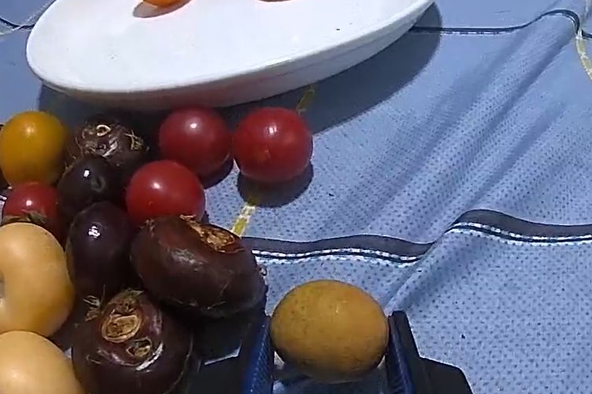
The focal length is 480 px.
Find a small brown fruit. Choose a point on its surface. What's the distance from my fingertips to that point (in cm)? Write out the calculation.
Where the fingertips would meet: pixel (334, 337), depth: about 12.9 cm
Small brown fruit: pixel (329, 331), depth: about 10.6 cm
Forward = object depth - fingertip depth = 10.6 - 12.9 = -2.3 cm
Right of the fingertips: about -0.1 cm
Down from the fingertips: about -0.8 cm
Distance = sqrt(forward^2 + right^2 + down^2) = sqrt((-2.3)^2 + (-0.1)^2 + (-0.8)^2) = 2.4 cm
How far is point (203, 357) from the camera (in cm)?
13.5
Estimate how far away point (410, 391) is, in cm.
8.5
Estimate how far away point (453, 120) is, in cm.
19.7
